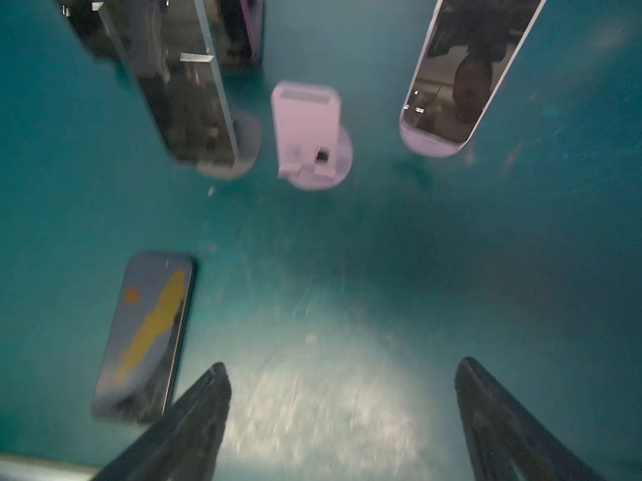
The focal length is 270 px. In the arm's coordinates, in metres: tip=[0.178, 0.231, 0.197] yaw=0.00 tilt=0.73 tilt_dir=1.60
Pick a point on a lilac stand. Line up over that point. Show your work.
Lilac stand: pixel (306, 125)
Where the gripper would land: (339, 326)
Gap right in the image ≈ -0.028 m
Gap up in the image ≈ 0.168 m
Image right, in the arm's axes = (cos(yaw), sin(yaw)) = (cos(0.00), sin(0.00)) = (1.000, 0.000)
Image up, in the arm's axes = (-sin(yaw), cos(yaw)) = (0.000, 1.000)
Move = gap right · image right + gap up · image up = -0.028 · (1.000, 0.000) + 0.168 · (0.000, 1.000) = (-0.028, 0.168) m
New position = tip + move = (0.178, 0.231) + (-0.028, 0.168) = (0.150, 0.399) m
Length of the move = √((-0.028)² + 0.168²) = 0.170 m
Lined up before moving (within 0.02 m)? 0.170 ≥ 0.02, so no
